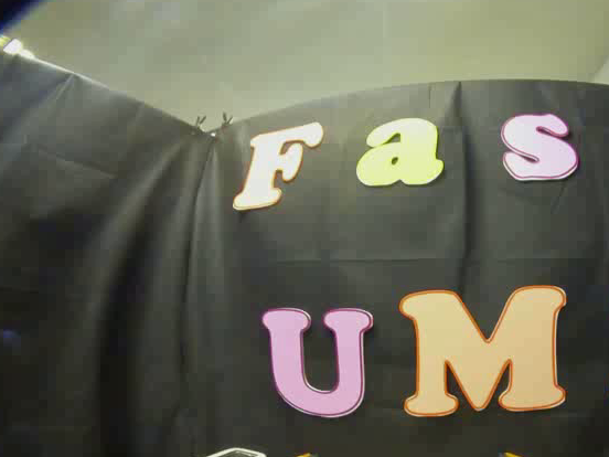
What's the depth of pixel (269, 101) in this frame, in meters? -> That's 2.063 meters.
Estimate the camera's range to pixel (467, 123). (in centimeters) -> Its depth is about 82.6 centimeters.
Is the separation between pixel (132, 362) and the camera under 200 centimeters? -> Yes
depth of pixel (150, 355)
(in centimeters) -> It's about 90.2 centimeters away.
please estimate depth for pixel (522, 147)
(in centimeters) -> It's 73.8 centimeters away.
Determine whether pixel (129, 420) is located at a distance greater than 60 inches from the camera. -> No
